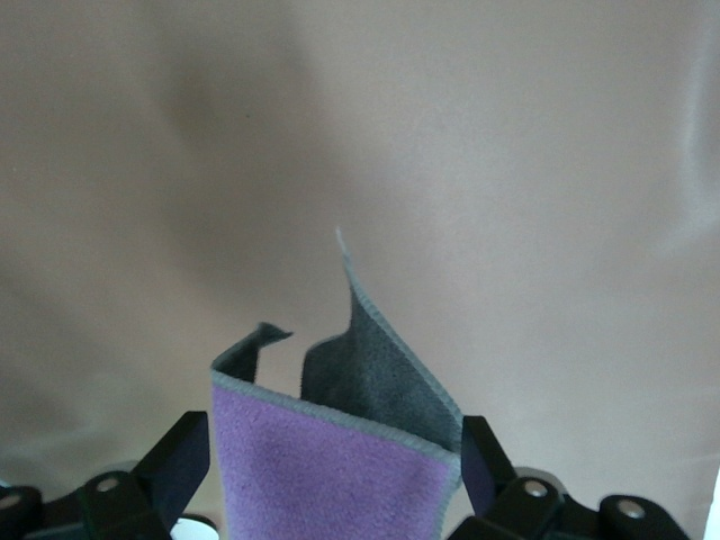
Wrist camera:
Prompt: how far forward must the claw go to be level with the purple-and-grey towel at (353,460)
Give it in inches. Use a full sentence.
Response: Only counting the approach direction, the purple-and-grey towel at (353,460) is forward of the fingertip plane by 0.3 inches.

